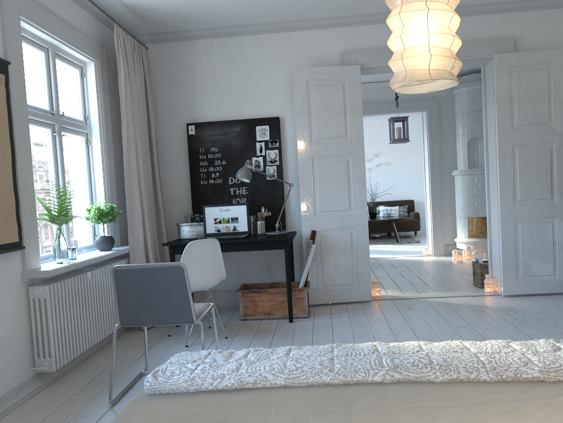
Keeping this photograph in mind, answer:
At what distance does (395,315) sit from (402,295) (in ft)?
2.50

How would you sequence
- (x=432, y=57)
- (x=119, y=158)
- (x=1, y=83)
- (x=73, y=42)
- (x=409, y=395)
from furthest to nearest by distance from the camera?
(x=119, y=158) → (x=73, y=42) → (x=1, y=83) → (x=432, y=57) → (x=409, y=395)

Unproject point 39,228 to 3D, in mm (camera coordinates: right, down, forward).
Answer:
(-1704, 55, 3430)

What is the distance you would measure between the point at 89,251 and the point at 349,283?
2.45 m

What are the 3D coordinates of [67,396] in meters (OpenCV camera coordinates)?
(-1.28, 1.05, 2.92)

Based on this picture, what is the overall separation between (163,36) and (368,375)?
442cm

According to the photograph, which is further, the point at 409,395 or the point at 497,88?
the point at 497,88

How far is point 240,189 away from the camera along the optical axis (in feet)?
16.2

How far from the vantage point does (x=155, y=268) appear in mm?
2653

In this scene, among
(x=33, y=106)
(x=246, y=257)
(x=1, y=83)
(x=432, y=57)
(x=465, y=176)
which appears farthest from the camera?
(x=465, y=176)

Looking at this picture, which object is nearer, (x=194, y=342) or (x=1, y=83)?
(x=1, y=83)

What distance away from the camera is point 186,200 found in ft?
16.6

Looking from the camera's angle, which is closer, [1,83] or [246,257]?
[1,83]

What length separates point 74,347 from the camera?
330 cm

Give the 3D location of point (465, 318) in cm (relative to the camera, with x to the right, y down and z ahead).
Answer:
(156, 82, 412)

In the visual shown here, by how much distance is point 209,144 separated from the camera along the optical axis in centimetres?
495

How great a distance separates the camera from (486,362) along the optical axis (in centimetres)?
143

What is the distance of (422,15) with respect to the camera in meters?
2.14

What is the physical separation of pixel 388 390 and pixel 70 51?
362cm

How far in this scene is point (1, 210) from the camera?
9.17ft

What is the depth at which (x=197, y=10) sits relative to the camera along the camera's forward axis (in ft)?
14.4

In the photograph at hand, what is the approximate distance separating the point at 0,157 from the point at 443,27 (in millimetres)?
2467

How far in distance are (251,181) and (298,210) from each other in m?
0.56
